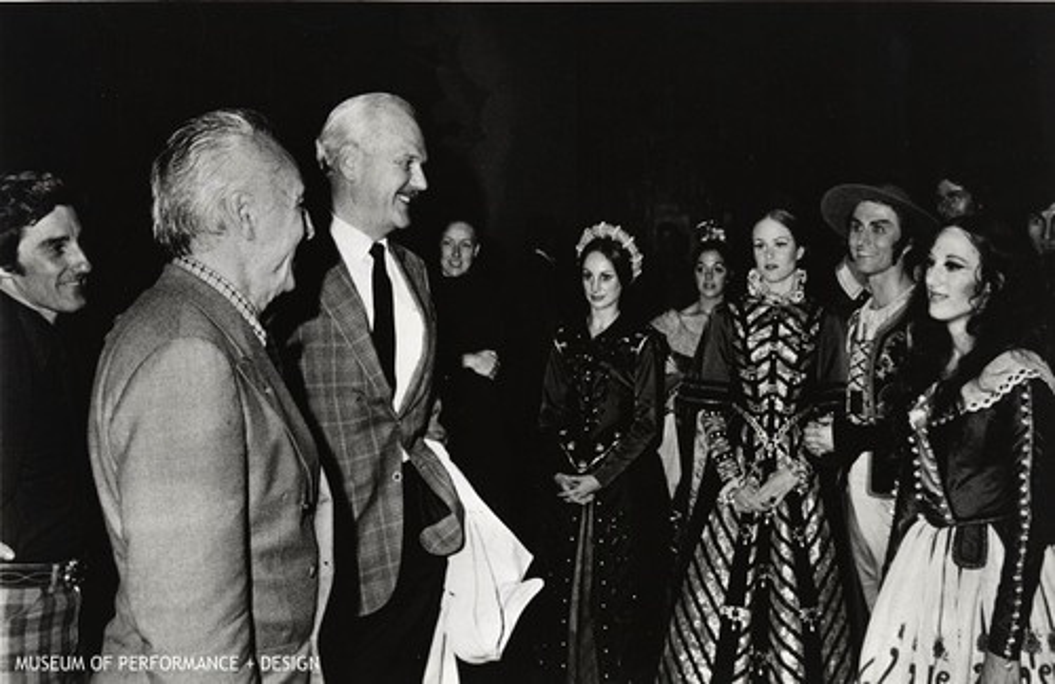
i need the depth for the white dress shirt at <401, 298>
Use m. A rough figure will do. Answer in JSON.

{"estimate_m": 3.3}

Depth to the wide-brimmed hat at <878, 195>, please. Use m. A rough figure will do. Answer in JSON.

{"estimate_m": 3.8}

I'd like to know which is nearer the camera: the man with dark hair and mustache at <870, 362> or the plaid blazer at <366, 421>. Answer in JSON.

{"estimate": "plaid blazer"}

